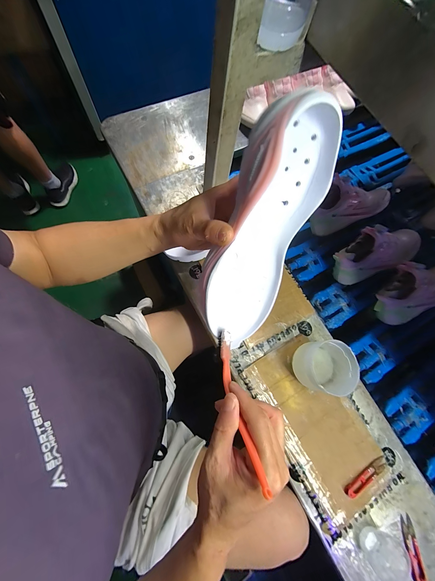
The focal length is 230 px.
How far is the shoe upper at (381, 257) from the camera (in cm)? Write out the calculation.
Edges: (332, 273), (420, 238)
Real span ≈ 23.7 cm
Span in the image = √((420 - 332)² + (273 - 238)²) = 95 px
Distance = focal length · real span / span in the image = 230 · 23.7 / 95 = 57.4 cm
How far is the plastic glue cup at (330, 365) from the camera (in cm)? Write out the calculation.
Edges: (292, 368), (359, 368)
Real span ≈ 13.0 cm
Span in the image = 359 - 292 = 67 px
Distance = focal length · real span / span in the image = 230 · 13.0 / 67 = 44.6 cm
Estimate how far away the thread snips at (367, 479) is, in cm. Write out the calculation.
Edges: (346, 495), (385, 458)
Real span ≈ 10.0 cm
Span in the image = √((385 - 346)² + (495 - 458)²) = 54 px
Distance = focal length · real span / span in the image = 230 · 10.0 / 54 = 42.6 cm
